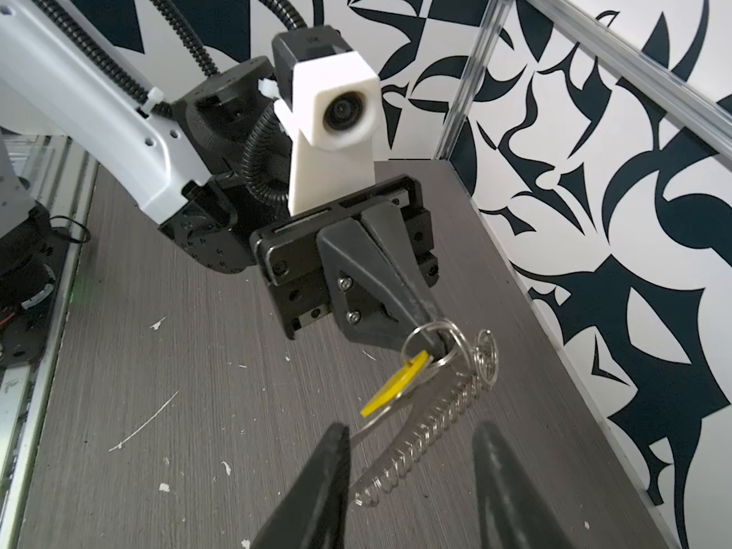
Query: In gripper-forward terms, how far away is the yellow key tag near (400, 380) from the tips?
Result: roughly 2.0 inches
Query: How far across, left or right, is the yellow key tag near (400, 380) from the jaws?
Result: 0.2 inches left
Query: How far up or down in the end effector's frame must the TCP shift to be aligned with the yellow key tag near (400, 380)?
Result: 1.4 inches down
